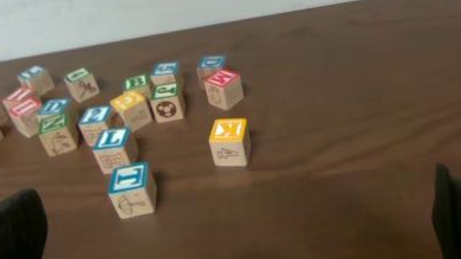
Query: Verify: width of the block at (132,188) > 7 cm?
Result: No
